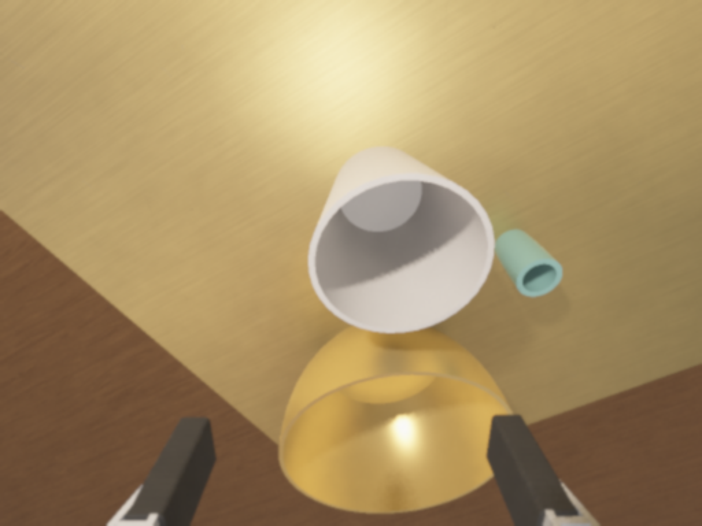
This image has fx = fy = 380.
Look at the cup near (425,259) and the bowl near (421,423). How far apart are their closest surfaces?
3.4cm.

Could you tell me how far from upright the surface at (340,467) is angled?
12 degrees.

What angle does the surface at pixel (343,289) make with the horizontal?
81 degrees.

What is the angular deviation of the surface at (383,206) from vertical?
90 degrees.

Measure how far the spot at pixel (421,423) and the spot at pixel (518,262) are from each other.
19.1cm.

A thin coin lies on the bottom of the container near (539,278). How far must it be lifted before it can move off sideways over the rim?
4.3cm.

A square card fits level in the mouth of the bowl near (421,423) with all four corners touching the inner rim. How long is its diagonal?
16.6cm.

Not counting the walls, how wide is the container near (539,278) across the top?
2.3cm.

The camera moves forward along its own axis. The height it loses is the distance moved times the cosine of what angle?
32 degrees.

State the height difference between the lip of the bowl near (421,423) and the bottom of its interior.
8.5cm.

